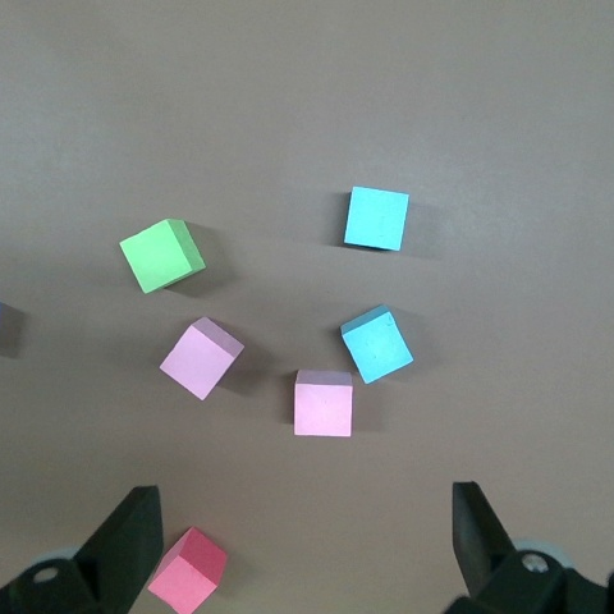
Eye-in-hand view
Query: How much is the width of the green block at pixel (163, 255)? [millimetres]
Result: 72
Query: how wide the pink cube at pixel (205, 351) is? [millimetres]
Result: 59
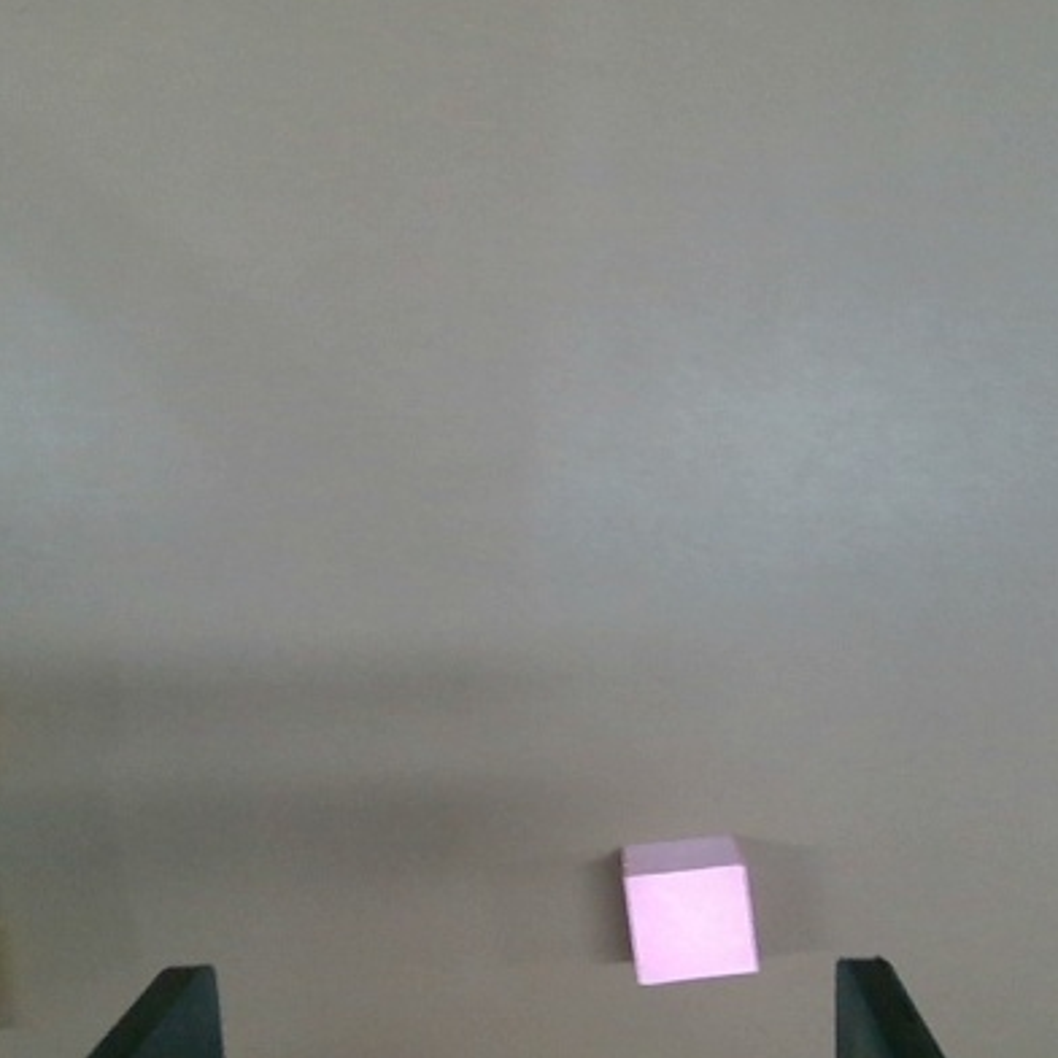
Query: How much is the width of the pink block at pixel (686, 889)? [millimetres]
Result: 63
